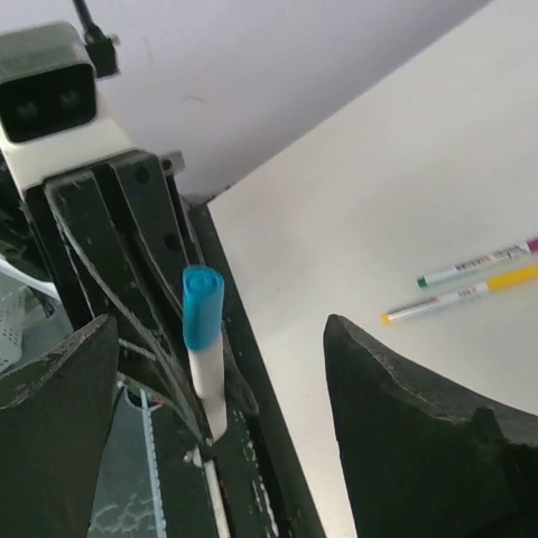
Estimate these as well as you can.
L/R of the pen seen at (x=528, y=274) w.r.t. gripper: Right
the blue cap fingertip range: 0.6 inches
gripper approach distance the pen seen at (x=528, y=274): 7.1 inches
